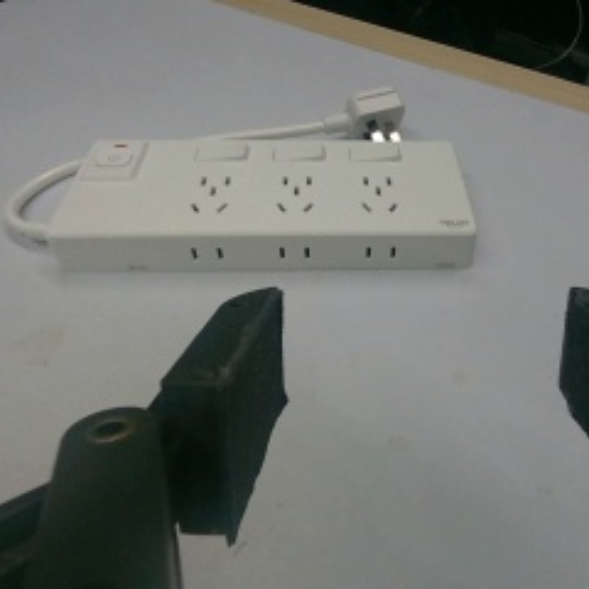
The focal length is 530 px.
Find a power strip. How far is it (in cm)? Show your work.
Pixel: (177, 204)
Opposite edges: (62, 204), (467, 204)
Size in pixels = 467 - 62 = 405 px
Real size: about 21.0 cm
Depth = focal length * real size / size in pixels = 530 * 21.0 / 405 = 27.5 cm
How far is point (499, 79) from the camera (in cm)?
47.9
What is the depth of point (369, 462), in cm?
20.7
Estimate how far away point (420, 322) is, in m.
0.26
